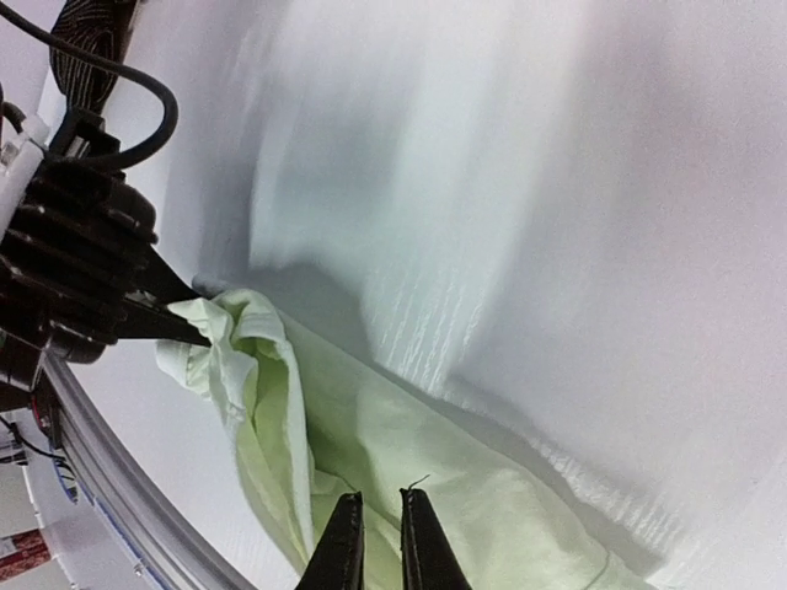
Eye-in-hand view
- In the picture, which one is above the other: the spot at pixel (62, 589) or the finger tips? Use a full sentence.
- In the picture, the finger tips are above the spot at pixel (62, 589).
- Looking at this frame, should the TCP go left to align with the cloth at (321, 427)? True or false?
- True
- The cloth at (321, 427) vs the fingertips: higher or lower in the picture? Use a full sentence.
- The cloth at (321, 427) is higher in the picture.
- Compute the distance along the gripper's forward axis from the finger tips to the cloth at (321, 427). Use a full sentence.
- In the gripper's forward direction, the gap from the tips to the cloth at (321, 427) measures 4.8 cm.
